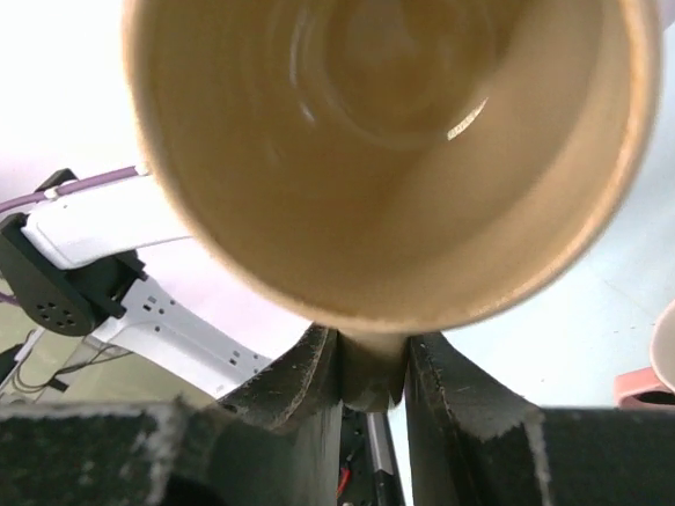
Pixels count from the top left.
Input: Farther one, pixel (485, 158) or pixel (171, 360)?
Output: pixel (171, 360)
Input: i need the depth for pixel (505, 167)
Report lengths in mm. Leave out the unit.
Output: 129
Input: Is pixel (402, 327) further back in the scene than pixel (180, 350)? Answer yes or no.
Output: no
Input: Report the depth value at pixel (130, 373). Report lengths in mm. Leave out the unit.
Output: 937
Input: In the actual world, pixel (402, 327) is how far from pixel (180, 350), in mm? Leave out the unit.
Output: 449
